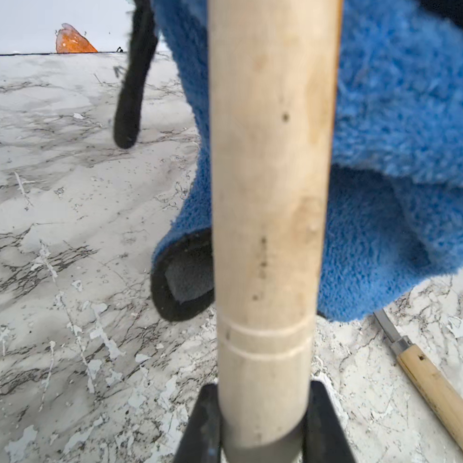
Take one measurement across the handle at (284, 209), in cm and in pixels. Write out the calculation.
True size ≈ 2.1 cm
Endpoints: (212, 209), (326, 209)
Size in pixels = 326 - 212 = 114 px
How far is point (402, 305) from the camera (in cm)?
30.5
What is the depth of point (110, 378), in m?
0.205
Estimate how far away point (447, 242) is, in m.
0.076
